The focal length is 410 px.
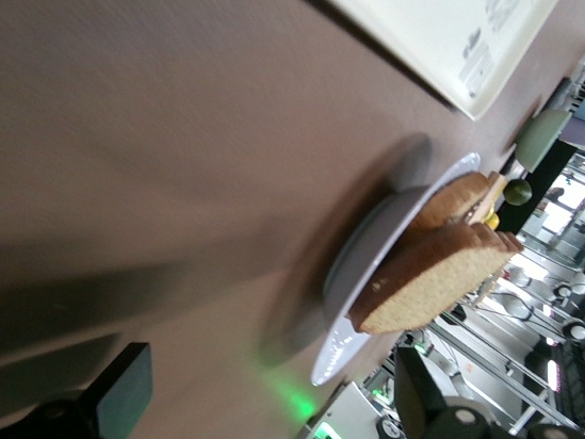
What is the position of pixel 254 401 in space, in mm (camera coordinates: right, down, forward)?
(-32, 149, 342)

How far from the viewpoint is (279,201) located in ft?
0.593

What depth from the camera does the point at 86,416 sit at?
4.29 inches

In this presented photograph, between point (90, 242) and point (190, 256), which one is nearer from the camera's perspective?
point (90, 242)

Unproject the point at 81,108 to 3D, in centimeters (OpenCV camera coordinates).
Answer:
(-4.4, -2.3, 8.7)

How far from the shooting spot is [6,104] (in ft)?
0.248

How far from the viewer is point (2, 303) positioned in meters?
0.099

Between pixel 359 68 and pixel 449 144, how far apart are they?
23.7 cm

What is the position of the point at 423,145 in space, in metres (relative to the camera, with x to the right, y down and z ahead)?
(0.099, -0.056, 0.310)

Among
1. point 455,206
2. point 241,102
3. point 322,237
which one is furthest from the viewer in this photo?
point 455,206

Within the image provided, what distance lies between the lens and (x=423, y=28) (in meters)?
0.188

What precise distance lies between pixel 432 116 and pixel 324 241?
119 millimetres

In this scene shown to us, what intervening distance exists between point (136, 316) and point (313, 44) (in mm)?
111

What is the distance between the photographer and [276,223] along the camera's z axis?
7.46 inches

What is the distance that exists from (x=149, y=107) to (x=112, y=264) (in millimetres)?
49

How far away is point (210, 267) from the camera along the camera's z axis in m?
0.166

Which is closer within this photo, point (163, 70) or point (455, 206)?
point (163, 70)

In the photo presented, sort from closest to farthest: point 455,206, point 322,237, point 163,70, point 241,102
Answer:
point 163,70 < point 241,102 < point 322,237 < point 455,206

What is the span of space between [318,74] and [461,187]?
0.627ft

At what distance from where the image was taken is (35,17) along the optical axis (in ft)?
0.233

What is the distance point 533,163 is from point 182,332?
2.748 feet

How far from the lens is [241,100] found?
0.124m

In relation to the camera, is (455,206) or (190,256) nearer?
(190,256)
